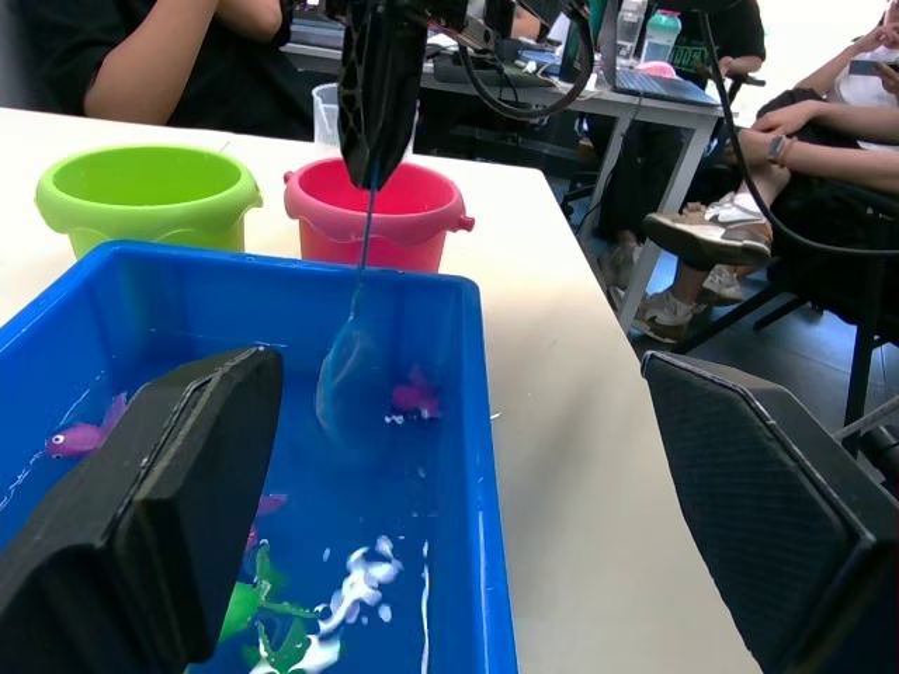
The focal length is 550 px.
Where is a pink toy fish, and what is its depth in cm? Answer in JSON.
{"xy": [416, 396], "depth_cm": 30.1}
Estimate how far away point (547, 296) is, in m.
0.458
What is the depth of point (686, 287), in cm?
152.5
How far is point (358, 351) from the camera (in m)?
0.291
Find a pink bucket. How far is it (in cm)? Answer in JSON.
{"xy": [329, 239], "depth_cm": 31.5}
